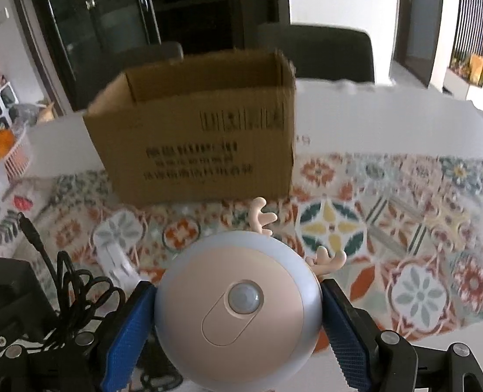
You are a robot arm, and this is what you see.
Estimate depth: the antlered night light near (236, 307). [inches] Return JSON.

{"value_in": 3.5}

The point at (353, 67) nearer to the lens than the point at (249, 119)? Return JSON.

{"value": false}

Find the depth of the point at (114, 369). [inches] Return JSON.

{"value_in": 2.5}

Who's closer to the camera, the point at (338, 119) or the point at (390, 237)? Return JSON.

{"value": "point at (390, 237)"}

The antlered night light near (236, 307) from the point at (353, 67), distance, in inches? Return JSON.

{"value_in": 32.8}

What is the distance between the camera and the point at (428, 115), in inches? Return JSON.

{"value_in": 19.3}

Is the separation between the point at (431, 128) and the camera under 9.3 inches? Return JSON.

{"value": false}

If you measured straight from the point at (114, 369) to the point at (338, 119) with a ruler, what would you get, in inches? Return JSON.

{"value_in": 20.2}

